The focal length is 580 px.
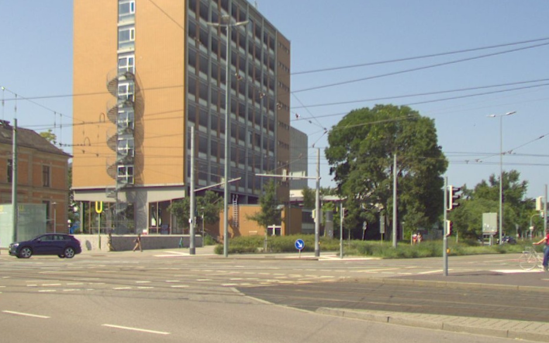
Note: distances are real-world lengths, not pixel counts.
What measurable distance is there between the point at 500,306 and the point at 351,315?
427 cm

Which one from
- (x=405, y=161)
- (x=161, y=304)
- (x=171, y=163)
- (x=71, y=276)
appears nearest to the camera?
(x=161, y=304)

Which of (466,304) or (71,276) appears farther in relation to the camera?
(71,276)

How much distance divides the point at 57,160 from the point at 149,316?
207 ft

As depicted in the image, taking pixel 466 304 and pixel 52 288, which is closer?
pixel 466 304

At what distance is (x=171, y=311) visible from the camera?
38.3 ft

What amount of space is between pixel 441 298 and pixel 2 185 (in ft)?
182

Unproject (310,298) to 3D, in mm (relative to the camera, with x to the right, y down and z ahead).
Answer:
(892, 3123, 14710)

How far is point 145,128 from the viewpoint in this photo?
76.3 metres

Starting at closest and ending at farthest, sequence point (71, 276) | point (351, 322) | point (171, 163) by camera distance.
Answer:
point (351, 322) < point (71, 276) < point (171, 163)

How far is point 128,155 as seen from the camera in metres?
75.9

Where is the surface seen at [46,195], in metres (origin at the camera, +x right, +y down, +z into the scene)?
(-27.01, 2.71, 66.76)

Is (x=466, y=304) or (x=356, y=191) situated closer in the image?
(x=466, y=304)

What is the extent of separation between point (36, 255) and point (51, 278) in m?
16.5

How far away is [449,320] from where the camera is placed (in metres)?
9.98

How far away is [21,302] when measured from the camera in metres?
12.5

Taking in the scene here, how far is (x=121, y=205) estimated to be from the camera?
77.0m

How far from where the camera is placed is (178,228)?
2786 inches

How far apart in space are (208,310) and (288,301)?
248 centimetres

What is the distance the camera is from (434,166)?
8014 cm

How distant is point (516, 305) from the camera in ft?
44.6

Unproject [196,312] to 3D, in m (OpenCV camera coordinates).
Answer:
(-1.56, 2.72, 11.29)

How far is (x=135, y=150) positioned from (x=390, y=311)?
6797cm
